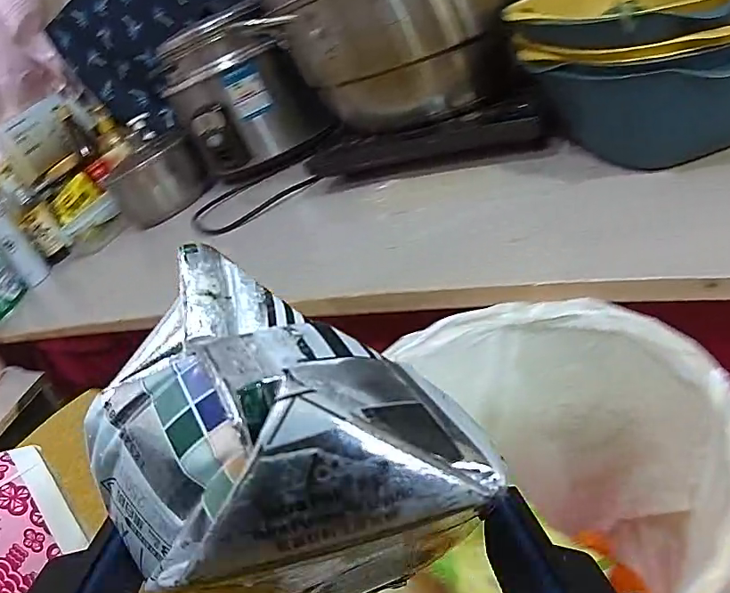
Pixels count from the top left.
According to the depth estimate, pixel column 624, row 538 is 0.378 m from the camera.
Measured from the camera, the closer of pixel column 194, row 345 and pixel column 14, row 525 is pixel column 194, row 345.
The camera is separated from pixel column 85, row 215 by 0.960 m.
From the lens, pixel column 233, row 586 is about 0.076 m away.
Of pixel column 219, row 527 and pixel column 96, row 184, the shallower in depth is pixel column 219, row 527.
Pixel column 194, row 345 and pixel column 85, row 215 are 1.027 m apart.
